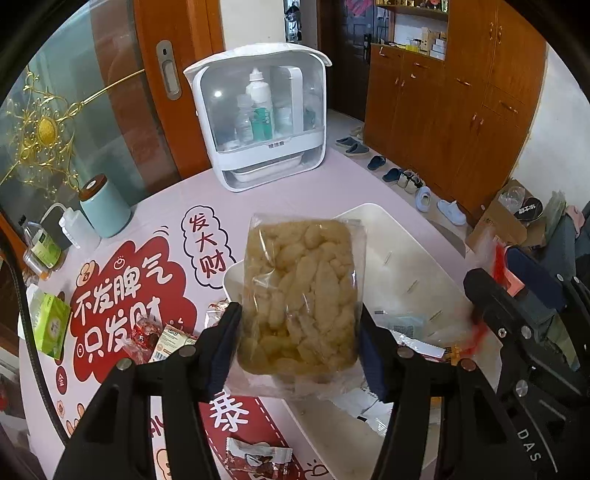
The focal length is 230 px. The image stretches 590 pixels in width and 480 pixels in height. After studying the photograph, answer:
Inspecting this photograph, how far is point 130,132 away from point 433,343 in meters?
0.740

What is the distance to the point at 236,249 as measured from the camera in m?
0.394

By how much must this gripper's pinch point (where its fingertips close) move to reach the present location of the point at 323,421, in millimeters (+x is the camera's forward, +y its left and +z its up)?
(93, -38, -180)

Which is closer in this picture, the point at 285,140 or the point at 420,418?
the point at 420,418

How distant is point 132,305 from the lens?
329mm

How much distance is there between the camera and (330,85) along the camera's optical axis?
2.545 m

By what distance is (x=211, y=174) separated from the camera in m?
0.546

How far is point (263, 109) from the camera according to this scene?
38.9 cm

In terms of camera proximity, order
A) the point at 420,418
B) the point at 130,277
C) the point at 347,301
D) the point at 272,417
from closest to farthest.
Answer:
1. the point at 420,418
2. the point at 347,301
3. the point at 272,417
4. the point at 130,277

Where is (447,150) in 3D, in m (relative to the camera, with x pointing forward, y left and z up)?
(1.271, -1.141, 0.739)

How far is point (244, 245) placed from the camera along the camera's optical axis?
0.398 m

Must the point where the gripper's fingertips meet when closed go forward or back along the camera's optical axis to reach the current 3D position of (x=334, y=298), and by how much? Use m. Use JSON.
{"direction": "back", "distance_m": 0.027}

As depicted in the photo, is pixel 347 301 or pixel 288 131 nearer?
pixel 347 301

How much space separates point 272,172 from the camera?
0.482 metres

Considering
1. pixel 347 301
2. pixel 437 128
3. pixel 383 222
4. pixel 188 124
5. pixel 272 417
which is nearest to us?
pixel 347 301

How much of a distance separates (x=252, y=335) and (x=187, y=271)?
1.049ft

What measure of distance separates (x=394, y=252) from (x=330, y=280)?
10.22 inches

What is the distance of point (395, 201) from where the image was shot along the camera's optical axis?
453 millimetres

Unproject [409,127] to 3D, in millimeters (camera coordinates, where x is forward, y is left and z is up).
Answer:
(1475, -944, 997)

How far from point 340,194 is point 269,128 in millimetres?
207

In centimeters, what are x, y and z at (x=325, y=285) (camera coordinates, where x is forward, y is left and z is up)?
(10.5, -1.5, -1.7)

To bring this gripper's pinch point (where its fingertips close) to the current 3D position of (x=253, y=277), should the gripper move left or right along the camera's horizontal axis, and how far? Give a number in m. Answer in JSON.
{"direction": "left", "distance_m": 0.019}

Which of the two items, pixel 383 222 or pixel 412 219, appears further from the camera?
pixel 412 219

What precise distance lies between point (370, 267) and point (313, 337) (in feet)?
0.934

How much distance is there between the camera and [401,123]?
1525 mm

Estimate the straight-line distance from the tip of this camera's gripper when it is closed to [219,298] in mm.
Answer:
241

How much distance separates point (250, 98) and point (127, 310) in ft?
1.513
